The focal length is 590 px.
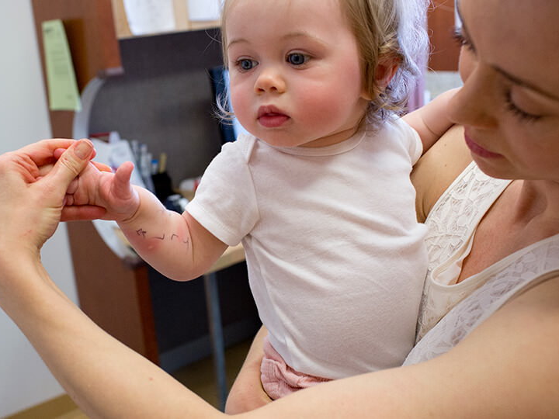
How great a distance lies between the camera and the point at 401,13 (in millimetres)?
990

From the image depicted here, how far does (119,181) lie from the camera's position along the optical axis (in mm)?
845

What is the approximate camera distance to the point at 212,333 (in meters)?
2.44

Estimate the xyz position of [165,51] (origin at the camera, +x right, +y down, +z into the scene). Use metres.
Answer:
(-0.55, -0.76, 2.82)

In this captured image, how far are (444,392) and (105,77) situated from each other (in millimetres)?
1728

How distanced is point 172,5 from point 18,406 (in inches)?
75.0

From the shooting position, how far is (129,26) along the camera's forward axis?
207 centimetres

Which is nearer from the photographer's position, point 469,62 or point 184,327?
point 469,62

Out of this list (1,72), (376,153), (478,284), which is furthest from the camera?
(1,72)

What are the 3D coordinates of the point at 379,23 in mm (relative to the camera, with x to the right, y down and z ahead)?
(158, -295, 929)

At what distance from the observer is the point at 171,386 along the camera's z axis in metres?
0.67

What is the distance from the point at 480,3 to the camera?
0.62m

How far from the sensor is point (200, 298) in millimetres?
3188

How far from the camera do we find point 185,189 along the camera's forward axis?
2790mm

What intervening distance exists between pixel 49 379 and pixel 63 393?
12 centimetres

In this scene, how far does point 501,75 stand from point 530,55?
0.04 m

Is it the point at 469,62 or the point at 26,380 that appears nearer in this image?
the point at 469,62

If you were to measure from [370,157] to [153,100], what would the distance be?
2024 mm

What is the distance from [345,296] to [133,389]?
0.38 meters

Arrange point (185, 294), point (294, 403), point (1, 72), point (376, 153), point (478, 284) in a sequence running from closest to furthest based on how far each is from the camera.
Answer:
point (294, 403), point (478, 284), point (376, 153), point (1, 72), point (185, 294)

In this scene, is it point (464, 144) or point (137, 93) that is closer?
point (464, 144)

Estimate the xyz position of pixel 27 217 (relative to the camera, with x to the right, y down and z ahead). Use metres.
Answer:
(-0.33, 0.01, 0.77)

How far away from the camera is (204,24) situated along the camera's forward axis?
2262mm
